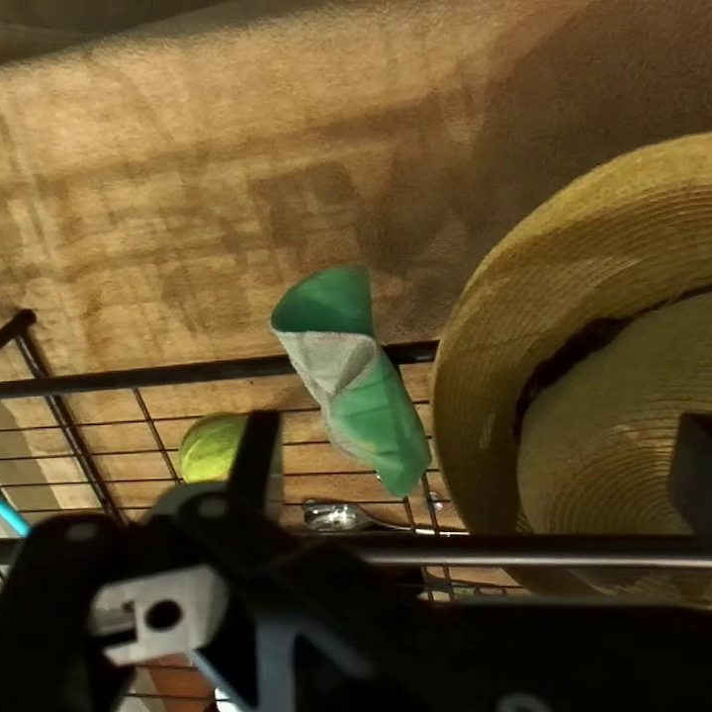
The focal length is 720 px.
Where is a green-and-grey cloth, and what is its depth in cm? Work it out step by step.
Position in the image: (353, 386)
Endpoints: (310, 275), (387, 490)
Apparent size = √((387 − 310)² + (490 − 275)²) = 228 px
True size ≈ 15.6 cm
Distance from the camera = focal length × true size ÷ apparent size = 720 × 15.6 ÷ 228 = 49.3 cm
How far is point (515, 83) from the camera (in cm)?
50.7
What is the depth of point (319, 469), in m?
0.745
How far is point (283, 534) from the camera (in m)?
0.108
